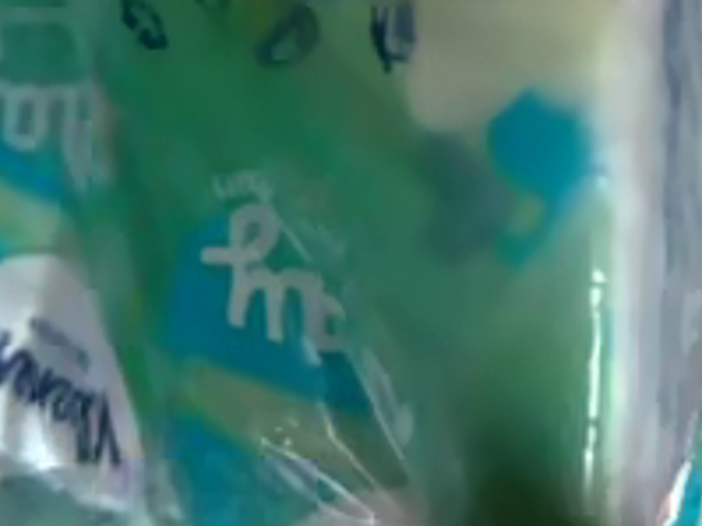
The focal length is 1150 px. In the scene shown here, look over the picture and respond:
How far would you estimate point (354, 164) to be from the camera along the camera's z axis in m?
0.07

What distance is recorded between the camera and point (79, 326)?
0.13 meters

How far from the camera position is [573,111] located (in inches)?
2.59

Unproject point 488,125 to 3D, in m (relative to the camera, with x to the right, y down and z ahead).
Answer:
(0.008, -0.008, 0.068)

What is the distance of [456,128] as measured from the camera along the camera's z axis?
69 mm

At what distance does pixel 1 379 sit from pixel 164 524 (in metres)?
0.03

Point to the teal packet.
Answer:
[368,227]

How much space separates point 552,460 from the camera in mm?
72

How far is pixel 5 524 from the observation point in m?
0.15

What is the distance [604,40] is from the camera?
6.4 cm

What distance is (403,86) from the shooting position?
70 mm

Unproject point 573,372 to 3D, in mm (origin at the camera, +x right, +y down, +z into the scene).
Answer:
(14, 7, 70)
